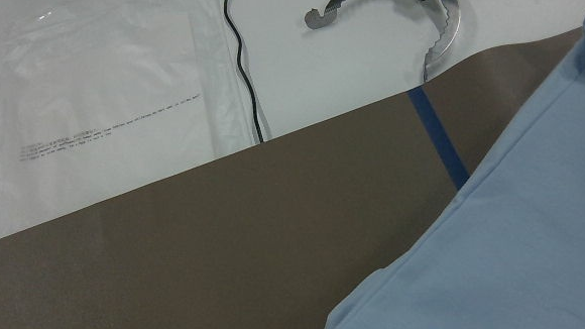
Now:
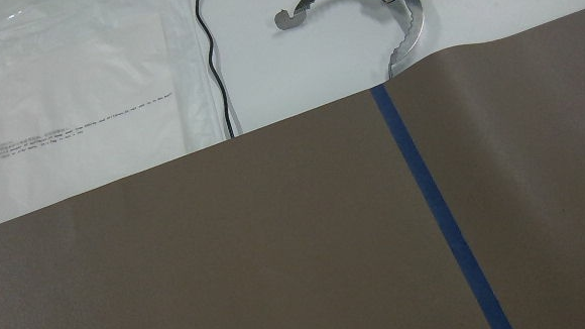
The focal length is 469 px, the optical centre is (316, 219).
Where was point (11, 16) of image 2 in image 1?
[42, 17]
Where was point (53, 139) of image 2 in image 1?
[82, 141]
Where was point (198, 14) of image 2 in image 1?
[226, 14]
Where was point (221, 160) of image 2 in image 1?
[252, 166]
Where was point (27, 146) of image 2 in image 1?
[56, 148]
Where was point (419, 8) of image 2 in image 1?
[455, 6]
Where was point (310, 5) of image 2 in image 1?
[340, 4]
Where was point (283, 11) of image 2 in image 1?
[314, 10]
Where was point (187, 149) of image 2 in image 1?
[215, 153]
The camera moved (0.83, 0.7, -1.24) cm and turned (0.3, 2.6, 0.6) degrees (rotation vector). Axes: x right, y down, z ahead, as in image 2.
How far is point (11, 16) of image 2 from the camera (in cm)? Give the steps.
Match in image 1: (42, 17)
Lens distortion: small
Without the rotation = (42, 17) rotated by (-0.3, -2.6, -0.6) degrees = (11, 17)
Parallax in y = 17 − 16 = 1 px, too small to triangulate
Depth ≈ 60.2 cm
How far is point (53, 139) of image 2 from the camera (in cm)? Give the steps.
Match in image 1: (82, 141)
Lens distortion: small
Without the rotation = (82, 141) rotated by (-0.3, -2.6, -0.6) degrees = (54, 144)
Parallax in y = 144 − 139 = 5 px, too small to triangulate
Depth ≈ 50.6 cm
